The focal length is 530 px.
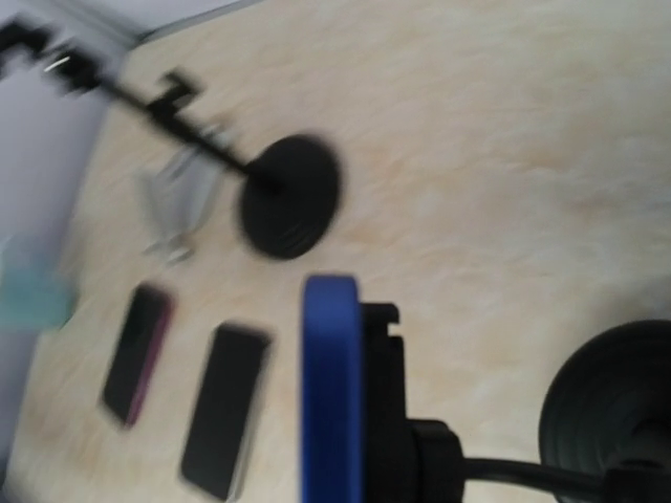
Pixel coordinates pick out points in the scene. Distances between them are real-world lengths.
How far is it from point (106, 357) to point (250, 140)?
29.6cm

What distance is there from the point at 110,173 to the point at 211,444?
42.9cm

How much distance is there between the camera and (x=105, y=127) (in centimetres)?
75.2

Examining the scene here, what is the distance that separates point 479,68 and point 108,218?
497 mm

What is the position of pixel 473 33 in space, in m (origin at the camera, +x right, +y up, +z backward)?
(0.111, 0.170, -0.390)

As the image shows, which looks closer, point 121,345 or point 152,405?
point 152,405

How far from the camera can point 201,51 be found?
2.087 feet

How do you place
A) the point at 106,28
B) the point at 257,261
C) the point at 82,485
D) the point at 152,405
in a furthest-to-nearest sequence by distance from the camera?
the point at 106,28
the point at 82,485
the point at 152,405
the point at 257,261

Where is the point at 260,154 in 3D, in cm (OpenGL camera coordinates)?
(-6.3, 8.8, -47.6)

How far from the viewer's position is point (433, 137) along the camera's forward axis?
387 mm

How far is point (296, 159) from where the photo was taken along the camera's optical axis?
1.464ft

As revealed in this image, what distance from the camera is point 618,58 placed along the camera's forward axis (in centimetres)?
31.4

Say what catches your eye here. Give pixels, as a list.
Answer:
- black clamp (384,388)

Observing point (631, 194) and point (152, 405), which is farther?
point (152, 405)

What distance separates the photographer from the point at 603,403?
237 millimetres

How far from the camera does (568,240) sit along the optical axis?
30.6cm

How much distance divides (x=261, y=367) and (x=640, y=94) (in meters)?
0.334

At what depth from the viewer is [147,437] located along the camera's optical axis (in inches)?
19.46
